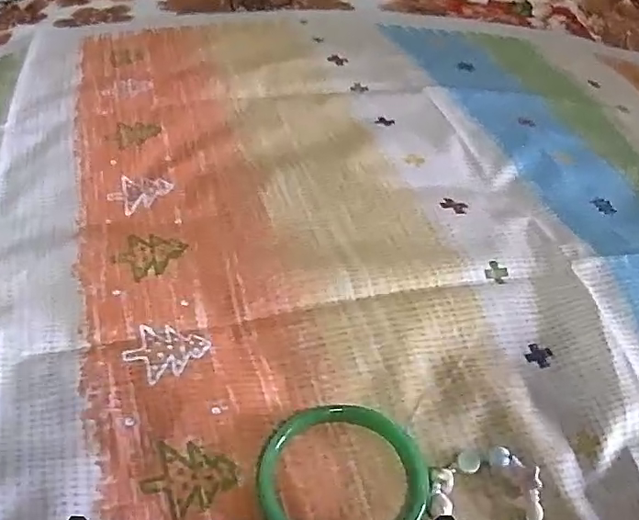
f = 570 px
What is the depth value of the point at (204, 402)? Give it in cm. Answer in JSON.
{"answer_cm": 24.6}
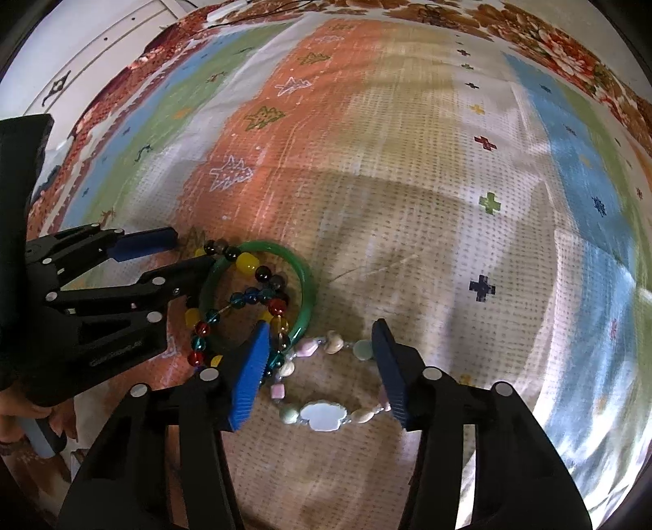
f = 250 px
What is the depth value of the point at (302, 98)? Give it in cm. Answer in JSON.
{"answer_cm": 20.1}
